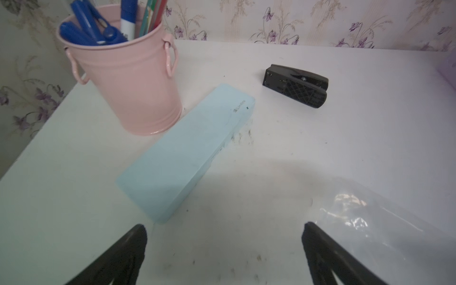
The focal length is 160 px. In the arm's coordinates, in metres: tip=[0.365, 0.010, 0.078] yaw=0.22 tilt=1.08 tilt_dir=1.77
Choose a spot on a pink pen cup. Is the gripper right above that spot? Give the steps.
Pink pen cup: pixel (130, 69)
Spot straight below the gripper: (224, 243)
Gap right in the picture ≈ -0.089 m
Gap up in the picture ≈ 0.124 m
Picture right, in the arm's axes = (cos(yaw), sin(yaw)) = (cos(0.22), sin(0.22)) = (0.976, 0.218)
Picture up, in the arm's axes = (-sin(yaw), cos(yaw)) = (-0.218, 0.976)
Move = gap right * picture right + gap up * picture up = -0.089 * (0.976, 0.218) + 0.124 * (-0.218, 0.976) = (-0.114, 0.102) m
New position = tip + move = (0.365, 0.010) + (-0.114, 0.102) = (0.251, 0.112) m
Length of the move = sqrt((-0.114)^2 + 0.102^2) = 0.153 m
Lined up (within 0.02 m)? 0.153 >= 0.02, so no
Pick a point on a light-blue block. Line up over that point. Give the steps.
Light-blue block: pixel (160, 178)
Spot straight below the gripper: (224, 243)
Gap right in the picture ≈ -0.068 m
Gap up in the picture ≈ 0.054 m
Picture right, in the arm's axes = (cos(yaw), sin(yaw)) = (cos(0.22), sin(0.22)) = (0.976, 0.218)
Picture up, in the arm's axes = (-sin(yaw), cos(yaw)) = (-0.218, 0.976)
Move = gap right * picture right + gap up * picture up = -0.068 * (0.976, 0.218) + 0.054 * (-0.218, 0.976) = (-0.078, 0.038) m
New position = tip + move = (0.365, 0.010) + (-0.078, 0.038) = (0.287, 0.048) m
Length of the move = sqrt((-0.078)^2 + 0.038^2) = 0.087 m
Lined up to begin with (within 0.02 m)? 0.087 >= 0.02, so no
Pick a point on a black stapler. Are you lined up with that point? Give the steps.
Black stapler: pixel (301, 85)
Spot straight below the gripper: (224, 243)
Gap right in the picture ≈ 0.125 m
Gap up in the picture ≈ 0.200 m
Picture right, in the arm's axes = (cos(yaw), sin(yaw)) = (cos(0.22), sin(0.22)) = (0.976, 0.218)
Picture up, in the arm's axes = (-sin(yaw), cos(yaw)) = (-0.218, 0.976)
Move = gap right * picture right + gap up * picture up = 0.125 * (0.976, 0.218) + 0.200 * (-0.218, 0.976) = (0.078, 0.222) m
New position = tip + move = (0.365, 0.010) + (0.078, 0.222) = (0.443, 0.232) m
Length of the move = sqrt(0.078^2 + 0.222^2) = 0.235 m
Lined up (within 0.02 m)? 0.235 >= 0.02, so no
